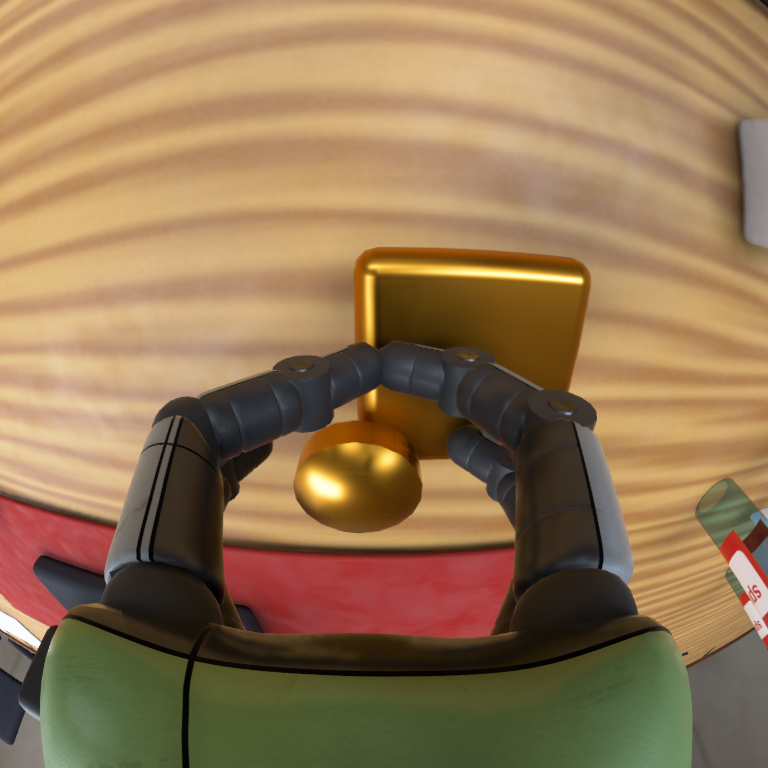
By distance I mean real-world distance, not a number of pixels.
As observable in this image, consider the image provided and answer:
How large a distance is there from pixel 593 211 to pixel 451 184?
82 mm

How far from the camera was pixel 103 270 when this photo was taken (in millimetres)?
176

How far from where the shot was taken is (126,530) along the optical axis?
4.4cm

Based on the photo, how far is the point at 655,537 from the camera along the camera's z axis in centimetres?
30.6

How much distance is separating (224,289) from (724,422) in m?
0.406

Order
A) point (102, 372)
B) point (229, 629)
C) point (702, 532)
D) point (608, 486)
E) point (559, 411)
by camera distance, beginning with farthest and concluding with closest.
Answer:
point (702, 532) > point (102, 372) > point (559, 411) > point (608, 486) > point (229, 629)

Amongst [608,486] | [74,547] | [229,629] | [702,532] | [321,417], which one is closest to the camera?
[229,629]

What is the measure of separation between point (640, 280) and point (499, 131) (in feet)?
0.399

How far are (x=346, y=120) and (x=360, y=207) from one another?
1.80 inches

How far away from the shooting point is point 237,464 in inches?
4.90

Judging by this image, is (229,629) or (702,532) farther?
(702,532)

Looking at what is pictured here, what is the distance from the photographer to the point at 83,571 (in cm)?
30.3

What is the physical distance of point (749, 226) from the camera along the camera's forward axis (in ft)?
0.499

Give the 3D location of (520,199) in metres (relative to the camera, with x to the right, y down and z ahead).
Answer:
(0.070, -0.094, 0.168)

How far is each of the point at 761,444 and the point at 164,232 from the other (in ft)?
1.833

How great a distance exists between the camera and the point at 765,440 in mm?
255

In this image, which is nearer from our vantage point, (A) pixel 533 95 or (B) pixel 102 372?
(A) pixel 533 95

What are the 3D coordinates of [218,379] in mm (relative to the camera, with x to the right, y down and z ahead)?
(-100, -3, 212)

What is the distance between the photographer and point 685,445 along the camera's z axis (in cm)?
24.7

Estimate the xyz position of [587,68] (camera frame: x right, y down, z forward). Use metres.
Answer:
(0.109, -0.169, 0.129)

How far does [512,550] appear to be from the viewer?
27.7 cm

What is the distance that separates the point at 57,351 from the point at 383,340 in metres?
0.246
